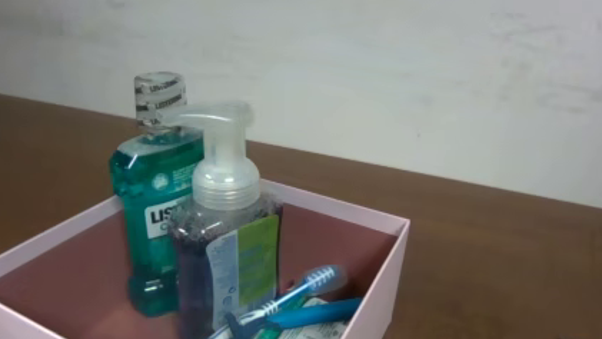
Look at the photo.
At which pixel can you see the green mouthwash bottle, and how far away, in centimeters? (149, 209), 30.8 centimeters
